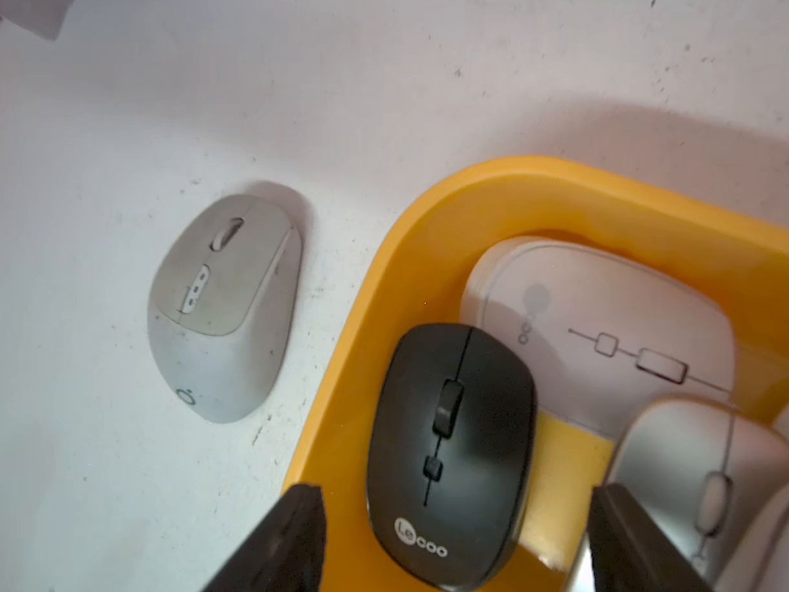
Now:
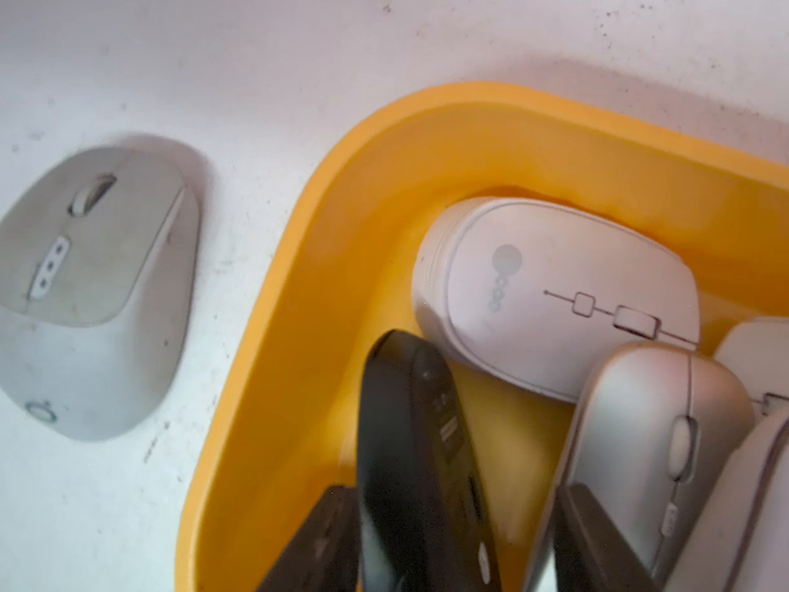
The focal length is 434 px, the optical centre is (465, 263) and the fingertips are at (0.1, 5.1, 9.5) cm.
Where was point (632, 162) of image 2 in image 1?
[659, 219]
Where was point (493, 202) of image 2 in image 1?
[528, 246]
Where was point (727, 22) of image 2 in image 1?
out of view
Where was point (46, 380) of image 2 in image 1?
[189, 374]
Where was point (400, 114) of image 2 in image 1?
[458, 184]
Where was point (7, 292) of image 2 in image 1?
[168, 306]
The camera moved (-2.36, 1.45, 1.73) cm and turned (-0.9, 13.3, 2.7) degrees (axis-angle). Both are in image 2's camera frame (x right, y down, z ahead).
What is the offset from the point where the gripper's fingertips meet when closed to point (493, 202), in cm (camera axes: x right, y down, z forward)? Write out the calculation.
In image 1: (528, 246)
Lens distortion: small
Without the rotation = (528, 246) rotated by (0.9, -13.3, -2.7) degrees = (426, 239)
Shift in x = 426 - 493 = -67 px
Pixels from centre = 426 - 465 = -39 px
Depth = (focal length * move right - pixels from centre * move ahead) / shift = (434 * (-2.36) - (-39) * 1.73) / (-67) = (-1024.24 - (-67.47)) / (-67) = -956.77 / (-67) = 14.3 cm
Right of the camera = (x - centre x) * depth / focal length = (493 - 465) * 14.3 / 434 = 0.9 cm
Down from the camera = (y - centre y) * depth / focal length = (202 - 263) * 14.3 / 434 = -2.0 cm
Offset = (right, down, depth) - fingertips = (0.9, -2.0, 14.3) - (0.1, 5.1, 9.5) = (0.8, -7.1, 4.8) cm
Between the fingers? no
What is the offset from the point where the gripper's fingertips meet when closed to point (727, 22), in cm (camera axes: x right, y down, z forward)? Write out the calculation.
In image 1: out of view, so can't triangulate
Estimated depth: about 18.6 cm
Right of the camera: about 11.3 cm
Down from the camera: about -9.7 cm
Offset = (right, down, depth) - fingertips = (11.3, -9.7, 18.6) - (0.1, 5.1, 9.5) = (11.2, -14.8, 9.1) cm
Between the fingers? no
